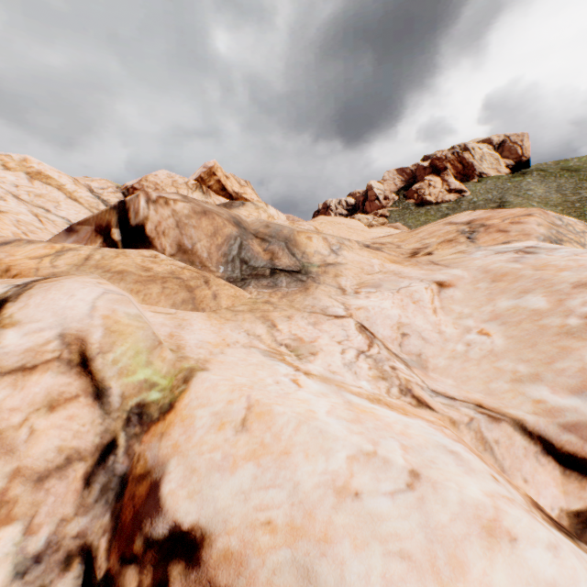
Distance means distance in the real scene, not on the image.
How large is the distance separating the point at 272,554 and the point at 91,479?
108 inches

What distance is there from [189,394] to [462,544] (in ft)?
12.9

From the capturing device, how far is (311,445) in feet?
12.0

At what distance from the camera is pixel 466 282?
9578 millimetres

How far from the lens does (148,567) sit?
3158 millimetres

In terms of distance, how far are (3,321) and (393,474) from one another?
609cm

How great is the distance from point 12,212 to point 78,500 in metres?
15.4

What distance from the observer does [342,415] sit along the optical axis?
434cm

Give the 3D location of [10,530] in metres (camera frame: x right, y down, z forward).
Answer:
(-3.28, 2.75, 3.40)

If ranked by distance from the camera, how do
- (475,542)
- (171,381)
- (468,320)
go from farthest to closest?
(468,320), (171,381), (475,542)

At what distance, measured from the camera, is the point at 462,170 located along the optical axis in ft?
256

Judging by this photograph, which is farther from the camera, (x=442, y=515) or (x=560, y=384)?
(x=560, y=384)

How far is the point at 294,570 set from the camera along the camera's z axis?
9.21 ft

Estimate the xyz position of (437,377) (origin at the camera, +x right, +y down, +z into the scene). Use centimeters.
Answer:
(338, 197, 691)

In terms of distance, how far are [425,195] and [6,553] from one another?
285ft

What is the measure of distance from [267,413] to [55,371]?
126 inches

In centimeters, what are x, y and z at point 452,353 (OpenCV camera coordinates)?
(402, 152, 741)

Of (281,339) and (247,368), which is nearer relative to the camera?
(247,368)

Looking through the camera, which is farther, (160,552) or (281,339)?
(281,339)

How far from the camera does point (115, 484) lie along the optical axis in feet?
13.4

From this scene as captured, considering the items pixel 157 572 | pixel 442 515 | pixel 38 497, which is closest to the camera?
pixel 442 515

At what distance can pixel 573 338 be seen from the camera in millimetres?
6180

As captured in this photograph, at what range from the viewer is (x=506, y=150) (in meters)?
79.4
